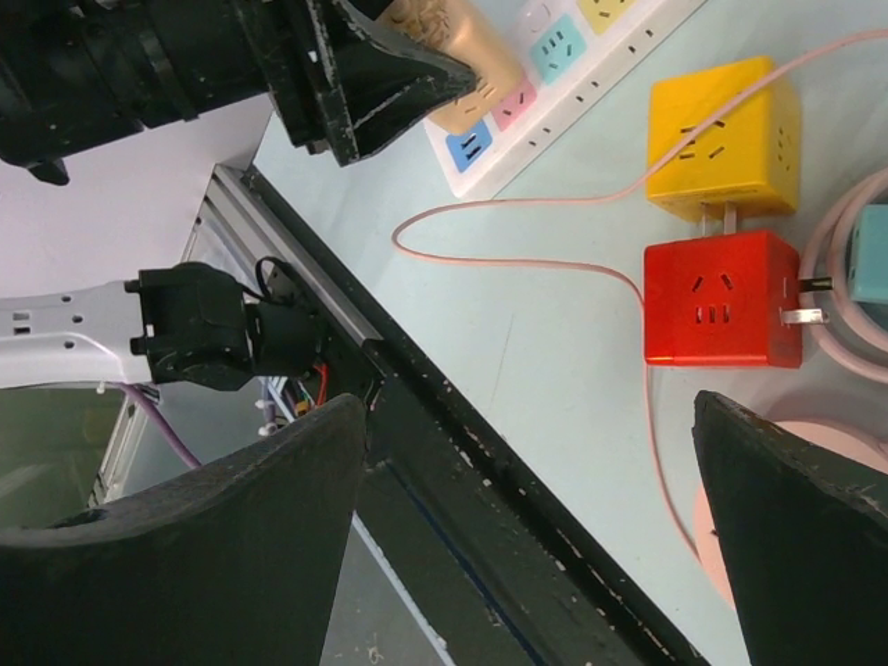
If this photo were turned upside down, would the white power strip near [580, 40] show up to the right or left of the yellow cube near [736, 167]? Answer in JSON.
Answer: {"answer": "right"}
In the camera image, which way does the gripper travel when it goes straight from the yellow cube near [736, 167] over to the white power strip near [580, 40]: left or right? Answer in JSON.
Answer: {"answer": "left"}
